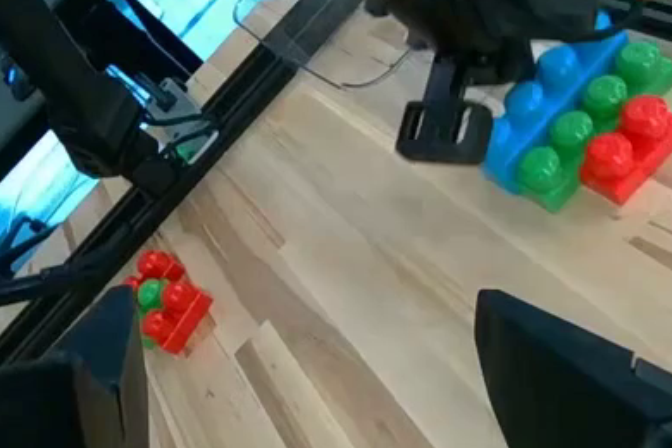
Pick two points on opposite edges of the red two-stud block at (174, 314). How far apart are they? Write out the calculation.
Real span ≈ 6.1 cm
Edges: (157, 343), (193, 286)
Span in the image = √((193 − 157)² + (343 − 286)²) = 67 px
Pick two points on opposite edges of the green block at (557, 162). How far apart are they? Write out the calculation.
Real span ≈ 6.3 cm
Edges: (531, 197), (592, 120)
Span in the image = √((592 − 531)² + (197 − 120)²) = 98 px
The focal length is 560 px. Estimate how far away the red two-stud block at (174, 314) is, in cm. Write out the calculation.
Distance from the camera = focal length × real span ÷ span in the image = 560 × 6.1 ÷ 67 = 51.0 cm
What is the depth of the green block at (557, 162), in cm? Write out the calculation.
Distance from the camera = focal length × real span ÷ span in the image = 560 × 6.3 ÷ 98 = 36.0 cm
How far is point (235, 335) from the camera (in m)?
0.500
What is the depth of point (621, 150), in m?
0.347
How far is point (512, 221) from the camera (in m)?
0.400
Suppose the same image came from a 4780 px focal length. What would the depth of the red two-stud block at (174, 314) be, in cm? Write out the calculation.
Distance from the camera = focal length × real span ÷ span in the image = 4780 × 6.1 ÷ 67 = 435.2 cm
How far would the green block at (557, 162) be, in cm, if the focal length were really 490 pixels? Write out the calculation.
Distance from the camera = focal length × real span ÷ span in the image = 490 × 6.3 ÷ 98 = 31.5 cm
